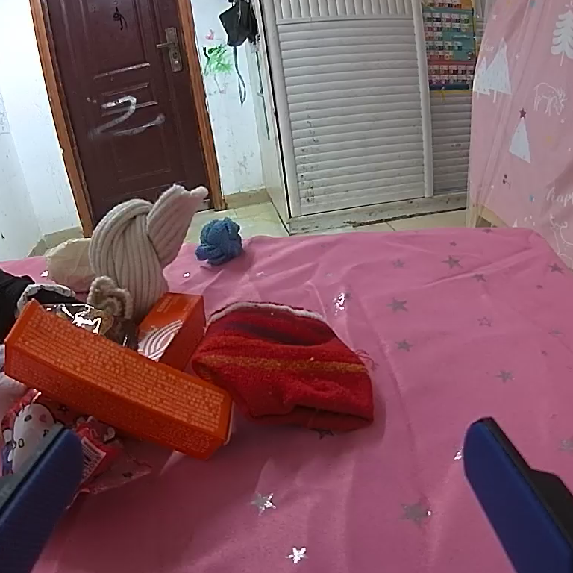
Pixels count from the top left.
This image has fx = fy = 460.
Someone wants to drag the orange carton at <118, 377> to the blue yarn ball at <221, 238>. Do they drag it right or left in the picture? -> right
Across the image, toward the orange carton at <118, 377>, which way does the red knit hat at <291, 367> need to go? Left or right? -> left
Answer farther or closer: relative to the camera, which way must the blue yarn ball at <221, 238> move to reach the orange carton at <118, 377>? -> closer
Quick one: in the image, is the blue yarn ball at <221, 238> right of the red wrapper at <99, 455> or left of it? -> right
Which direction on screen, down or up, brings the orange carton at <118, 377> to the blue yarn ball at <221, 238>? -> up
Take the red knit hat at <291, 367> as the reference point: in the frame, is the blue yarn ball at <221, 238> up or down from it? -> up
